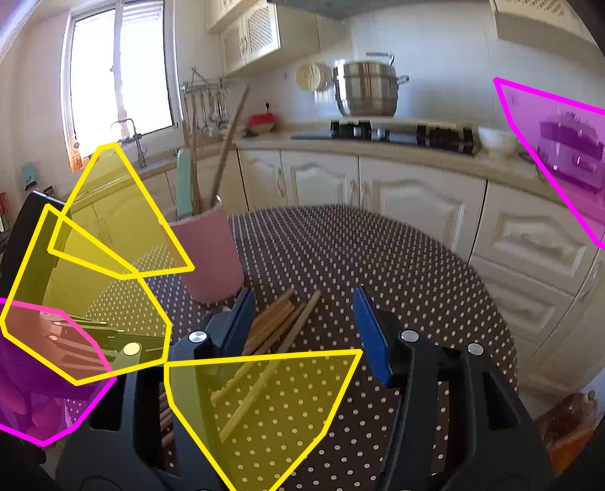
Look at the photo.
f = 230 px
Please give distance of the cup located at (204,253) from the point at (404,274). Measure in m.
0.232
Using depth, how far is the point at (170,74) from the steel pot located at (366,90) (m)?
1.501
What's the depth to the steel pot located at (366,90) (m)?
0.783
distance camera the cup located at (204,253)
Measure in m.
0.233
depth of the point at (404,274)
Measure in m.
0.263
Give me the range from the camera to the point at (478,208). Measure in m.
0.479
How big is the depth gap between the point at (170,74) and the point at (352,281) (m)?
0.989
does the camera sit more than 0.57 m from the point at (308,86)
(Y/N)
Y
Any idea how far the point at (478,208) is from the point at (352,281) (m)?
0.462
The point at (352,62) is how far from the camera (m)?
0.750
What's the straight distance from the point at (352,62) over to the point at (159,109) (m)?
1.445
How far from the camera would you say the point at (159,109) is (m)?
1.343
